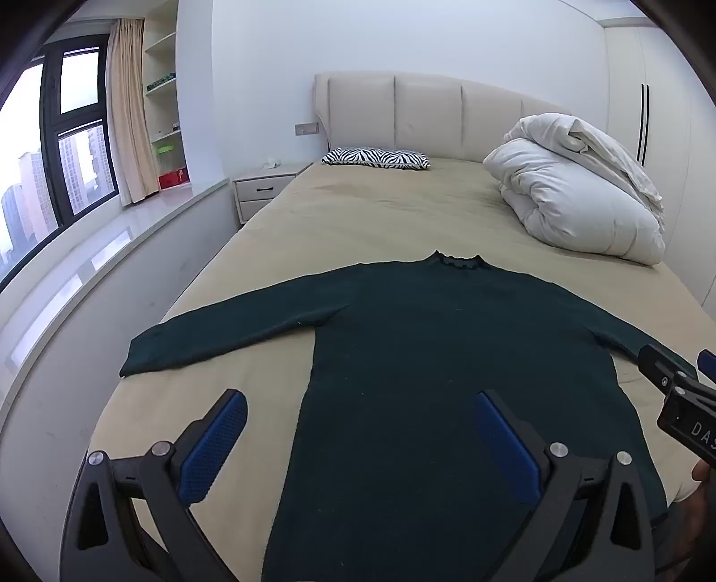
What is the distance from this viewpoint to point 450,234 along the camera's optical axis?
2.030ft

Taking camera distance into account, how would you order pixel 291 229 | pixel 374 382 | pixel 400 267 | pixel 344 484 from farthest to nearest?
pixel 291 229 → pixel 400 267 → pixel 374 382 → pixel 344 484

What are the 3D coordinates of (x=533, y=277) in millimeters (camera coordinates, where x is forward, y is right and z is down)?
(463, 348, -63)

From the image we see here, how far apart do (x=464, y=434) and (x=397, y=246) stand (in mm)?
407

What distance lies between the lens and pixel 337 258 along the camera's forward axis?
20.76 inches

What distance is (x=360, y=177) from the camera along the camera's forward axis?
1.03 m

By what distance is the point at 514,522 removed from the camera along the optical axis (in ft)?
0.55

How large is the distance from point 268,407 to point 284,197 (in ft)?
2.51

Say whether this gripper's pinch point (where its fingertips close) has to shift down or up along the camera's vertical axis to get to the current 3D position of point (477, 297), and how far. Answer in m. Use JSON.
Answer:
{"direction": "up", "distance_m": 0.055}

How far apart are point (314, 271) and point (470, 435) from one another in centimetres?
37.1

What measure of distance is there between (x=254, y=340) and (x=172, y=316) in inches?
7.49

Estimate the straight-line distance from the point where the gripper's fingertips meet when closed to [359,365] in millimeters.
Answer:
197

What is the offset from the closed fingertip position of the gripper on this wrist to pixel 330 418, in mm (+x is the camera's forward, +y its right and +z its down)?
(141, -28, 79)

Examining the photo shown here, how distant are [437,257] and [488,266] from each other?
10.5 centimetres

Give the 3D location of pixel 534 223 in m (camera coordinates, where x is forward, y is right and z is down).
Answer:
(0.619, 0.489, -0.238)

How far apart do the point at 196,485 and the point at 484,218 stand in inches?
33.28

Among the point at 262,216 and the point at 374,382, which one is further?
the point at 262,216

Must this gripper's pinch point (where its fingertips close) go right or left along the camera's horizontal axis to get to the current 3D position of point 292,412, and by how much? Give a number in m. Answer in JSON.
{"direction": "left", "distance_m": 0.071}

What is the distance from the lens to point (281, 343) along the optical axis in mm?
359

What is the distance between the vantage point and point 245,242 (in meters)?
0.60

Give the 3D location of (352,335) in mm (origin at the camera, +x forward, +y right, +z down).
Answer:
(361, -7, 34)

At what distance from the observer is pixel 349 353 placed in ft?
1.11

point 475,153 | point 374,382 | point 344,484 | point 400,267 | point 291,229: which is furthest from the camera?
point 475,153

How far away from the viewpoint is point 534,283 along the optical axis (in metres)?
0.45

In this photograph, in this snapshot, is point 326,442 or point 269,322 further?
point 269,322

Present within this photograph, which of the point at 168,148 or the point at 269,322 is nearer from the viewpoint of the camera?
the point at 269,322

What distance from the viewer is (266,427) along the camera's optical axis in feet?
0.87
